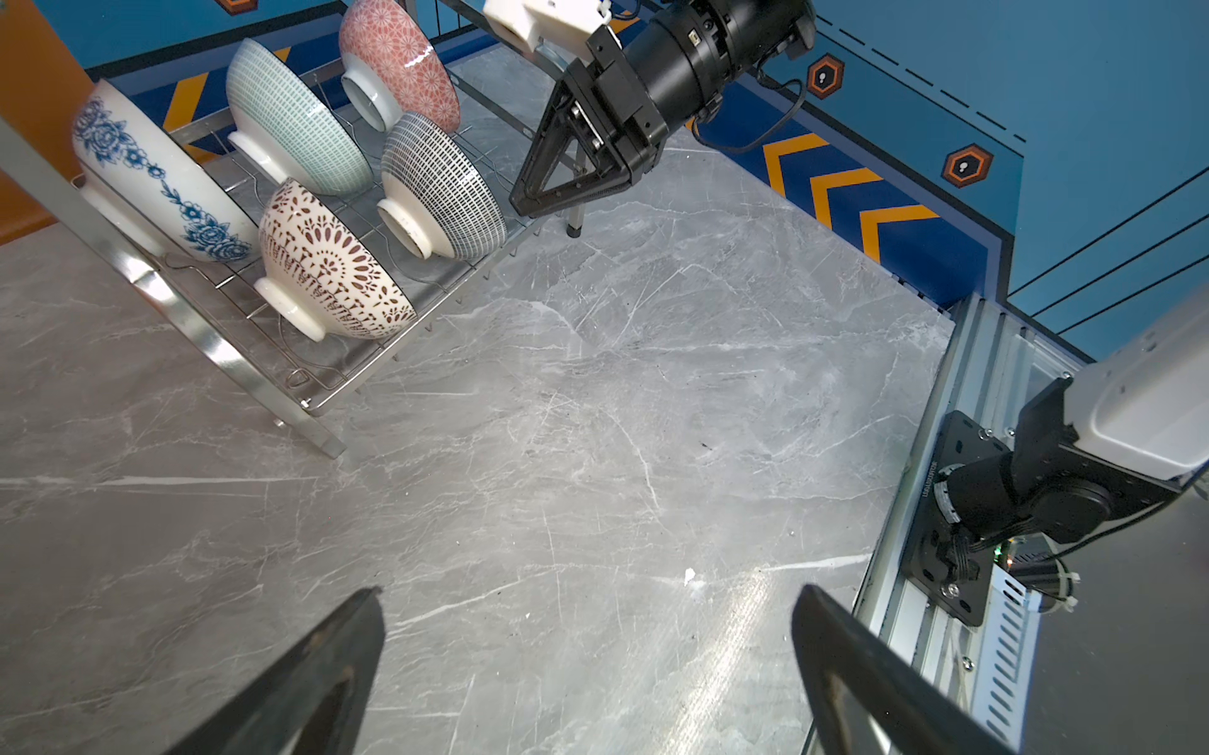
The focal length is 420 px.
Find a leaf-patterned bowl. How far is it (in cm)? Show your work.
Pixel: (325, 281)
Endpoints: (281, 313), (358, 241)
Apparent size = √((358 − 281)² + (313 − 241)²) = 105 px
True size ≈ 6.6 cm
Distance = focal length × true size / apparent size = 420 × 6.6 / 105 = 26.4 cm
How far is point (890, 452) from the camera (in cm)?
42.9
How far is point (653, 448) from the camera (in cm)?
37.8
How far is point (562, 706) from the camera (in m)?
0.282
